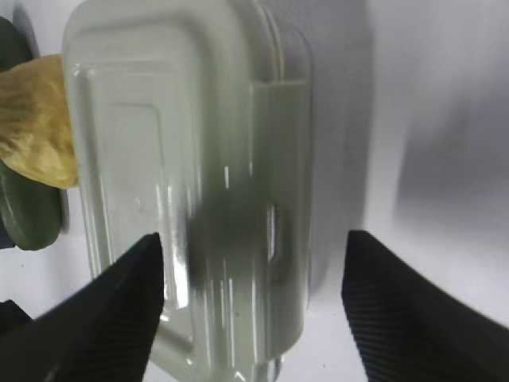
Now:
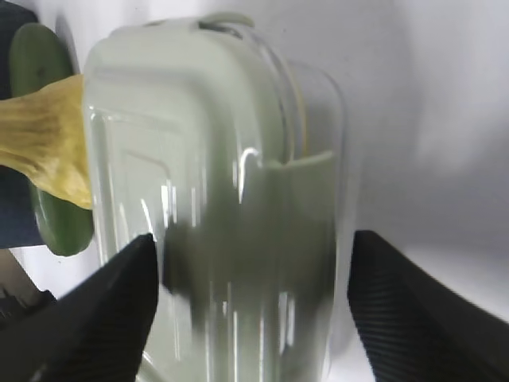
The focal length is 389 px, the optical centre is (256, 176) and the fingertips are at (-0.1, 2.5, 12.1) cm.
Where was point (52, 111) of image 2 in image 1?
[24, 88]
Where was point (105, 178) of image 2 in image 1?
[90, 136]
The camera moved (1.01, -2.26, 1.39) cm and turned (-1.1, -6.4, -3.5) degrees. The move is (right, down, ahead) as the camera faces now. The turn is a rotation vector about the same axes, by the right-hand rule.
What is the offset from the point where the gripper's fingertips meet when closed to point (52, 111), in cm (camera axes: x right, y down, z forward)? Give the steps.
Match in image 1: (24, 88)
Lens distortion: small
With the camera's turn undone = (24, 88) rotated by (1.1, 6.4, 3.5) degrees = (84, 73)
Shift in y = 73 − 111 = -38 px
Pixels from centre = 73 − 176 = -103 px
Depth = (focal length × move down − pixels from centre × move ahead) ÷ shift = (389 × (-2.26) − (-103) × 1.39) ÷ (-38) = (-879.14 − (-143.17)) ÷ (-38) = -735.97 ÷ (-38) = 19.4 cm
Right of the camera = (x − centre x) × depth ÷ focal length = (52 − 256) × 19.4 ÷ 389 = -10.2 cm
Down from the camera = (y − centre y) × depth ÷ focal length = (111 − 176) × 19.4 ÷ 389 = -3.2 cm
From the fingertips = (right, down, depth) − fingertips = (-10.2, -3.2, 19.4) − (-0.1, 2.5, 12.1) = (-10.1, -5.7, 7.3) cm
Between the fingers? no
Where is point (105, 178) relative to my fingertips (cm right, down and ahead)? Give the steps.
Match in image 1: (90, 136)
Lens distortion: small
With the camera's turn undone = (90, 136) rotated by (1.1, 6.4, 3.5) degrees = (142, 122)
Shift in y = 122 − 178 = -56 px
Pixels from centre = 122 − 176 = -54 px
Depth = (focal length × move down − pixels from centre × move ahead) ÷ shift = (389 × (-2.26) − (-54) × 1.39) ÷ (-56) = (-879.14 − (-75.06)) ÷ (-56) = -804.08 ÷ (-56) = 14.4 cm
Right of the camera = (x − centre x) × depth ÷ focal length = (105 − 256) × 14.4 ÷ 389 = -5.6 cm
Down from the camera = (y − centre y) × depth ÷ focal length = (178 − 176) × 14.4 ÷ 389 = 0.1 cm
From the fingertips = (right, down, depth) − fingertips = (-5.6, 0.1, 14.4) − (-0.1, 2.5, 12.1) = (-5.5, -2.4, 2.3) cm
Between the fingers? no
